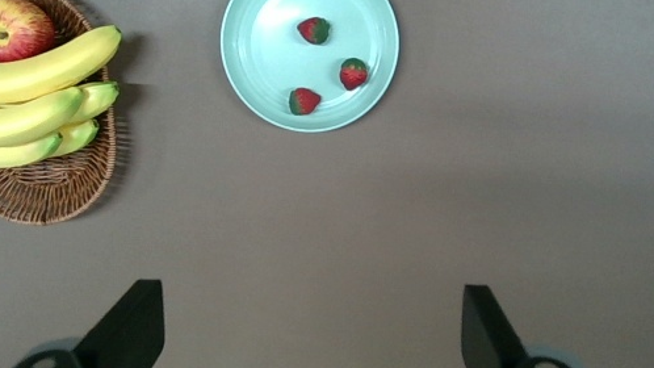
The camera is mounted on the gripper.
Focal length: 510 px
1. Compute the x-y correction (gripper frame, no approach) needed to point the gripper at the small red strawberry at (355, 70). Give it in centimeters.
Right 2.0 centimeters; up 8.3 centimeters
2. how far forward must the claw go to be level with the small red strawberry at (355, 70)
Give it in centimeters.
41.8 centimeters
